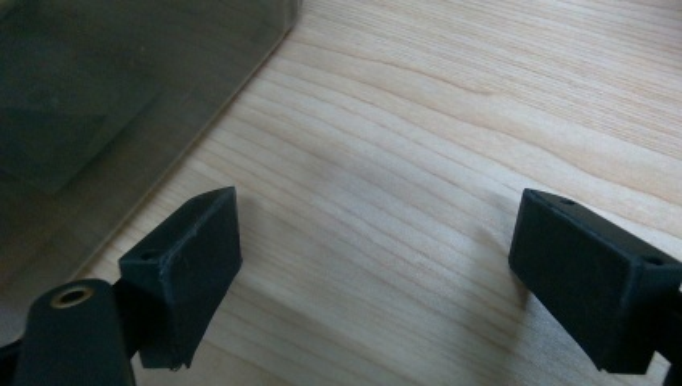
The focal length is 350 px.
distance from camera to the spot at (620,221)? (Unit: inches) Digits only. 4.2
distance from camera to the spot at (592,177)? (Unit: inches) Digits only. 4.5
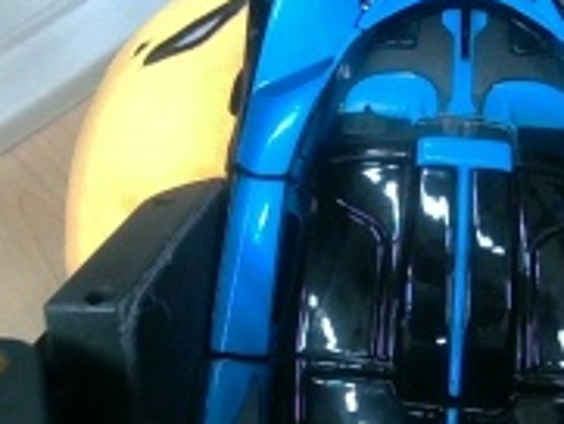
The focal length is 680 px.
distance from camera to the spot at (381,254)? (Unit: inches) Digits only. 3.0
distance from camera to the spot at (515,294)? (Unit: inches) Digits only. 2.8
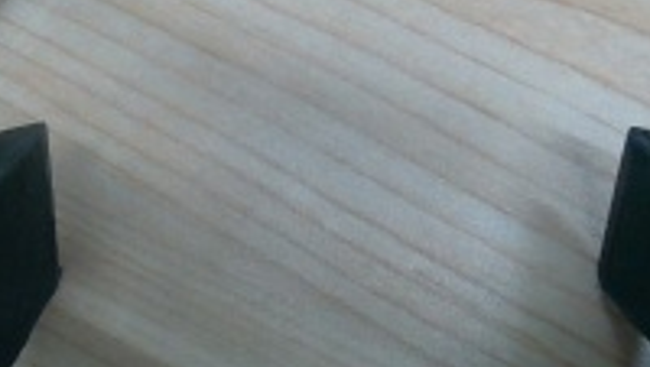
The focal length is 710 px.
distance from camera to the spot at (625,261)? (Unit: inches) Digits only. 3.6
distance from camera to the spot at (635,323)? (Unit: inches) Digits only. 3.9
